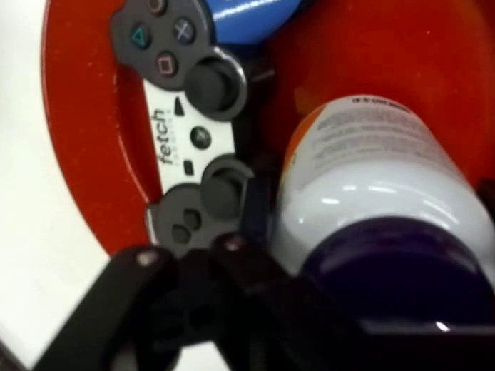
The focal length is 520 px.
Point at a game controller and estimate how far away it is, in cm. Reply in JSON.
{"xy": [202, 11], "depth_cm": 17.4}
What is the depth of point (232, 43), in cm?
18.2
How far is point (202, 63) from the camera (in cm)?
18.1
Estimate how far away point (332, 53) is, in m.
0.219
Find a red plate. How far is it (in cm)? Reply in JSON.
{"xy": [471, 20], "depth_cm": 20.2}
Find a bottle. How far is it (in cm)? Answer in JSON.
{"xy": [385, 234], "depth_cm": 12.3}
